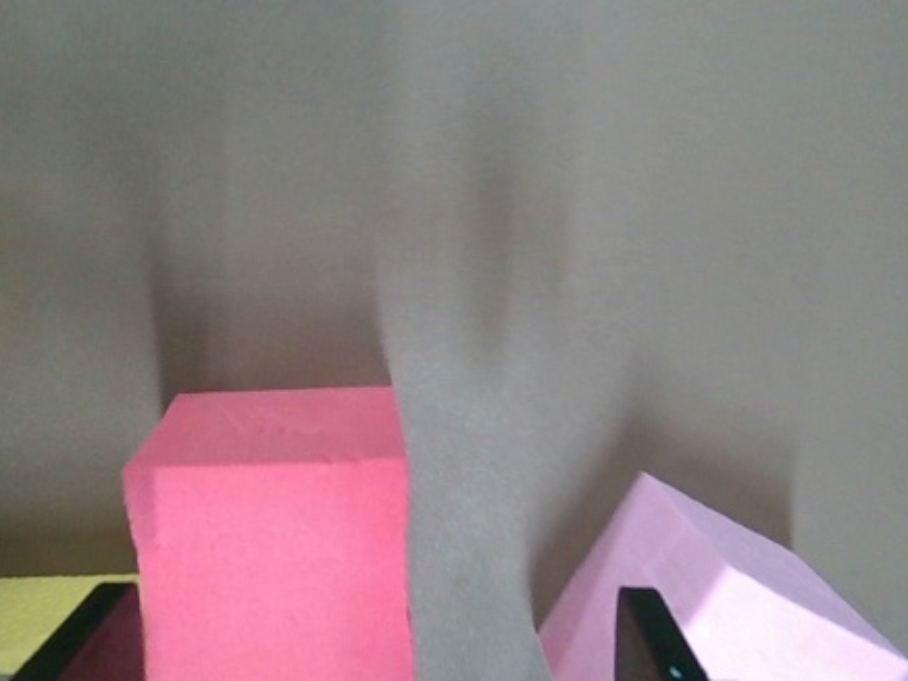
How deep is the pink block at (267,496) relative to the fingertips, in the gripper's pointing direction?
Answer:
1.2 cm
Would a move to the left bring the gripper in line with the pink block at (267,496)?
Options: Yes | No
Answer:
Yes
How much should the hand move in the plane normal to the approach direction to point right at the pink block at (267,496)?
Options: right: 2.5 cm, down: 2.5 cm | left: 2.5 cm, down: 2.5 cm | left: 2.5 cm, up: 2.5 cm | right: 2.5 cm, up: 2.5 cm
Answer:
left: 2.5 cm, up: 2.5 cm
